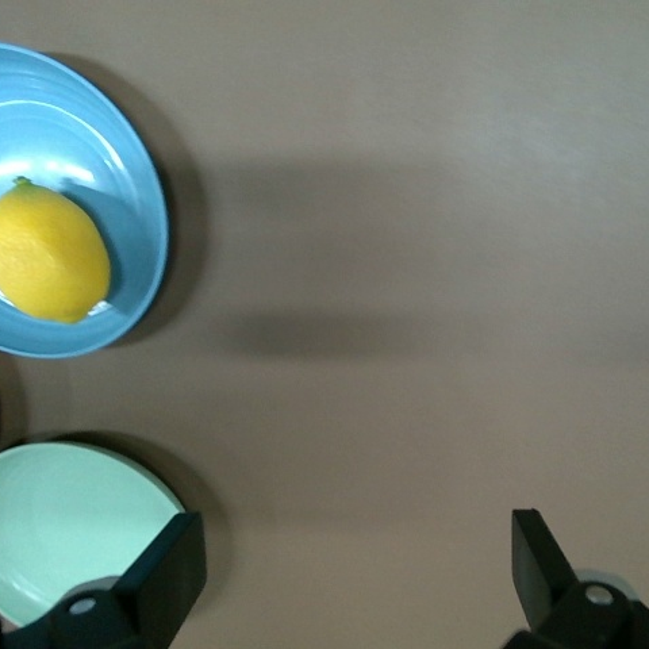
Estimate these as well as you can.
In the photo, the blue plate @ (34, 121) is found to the left of the gripper.
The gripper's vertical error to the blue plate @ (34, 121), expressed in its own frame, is 6.7 inches up.
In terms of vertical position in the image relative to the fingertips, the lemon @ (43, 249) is further up.
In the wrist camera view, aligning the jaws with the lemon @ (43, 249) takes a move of 7.6 inches left and 3.5 inches up.
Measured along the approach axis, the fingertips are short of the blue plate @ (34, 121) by 7.6 inches.
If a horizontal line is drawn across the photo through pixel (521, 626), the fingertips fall above it.
